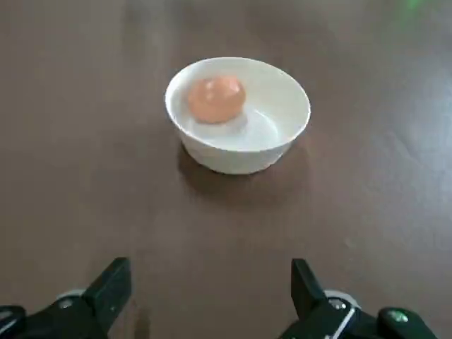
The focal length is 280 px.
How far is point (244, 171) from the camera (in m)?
0.233
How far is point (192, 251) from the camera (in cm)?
19.7
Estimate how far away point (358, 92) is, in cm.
31.9
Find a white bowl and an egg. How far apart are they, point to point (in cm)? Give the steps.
White bowl: pixel (247, 144), depth ≈ 25.6 cm
Egg: pixel (217, 98), depth ≈ 24.6 cm
Offset in the image plane ≈ 4.9 cm
Depth offset = 25.6 − 24.6 = 1.0 cm
Total distance = √(offset in the image plane² + depth offset²) = √(4.9² + 1.0²) = 5.0 cm
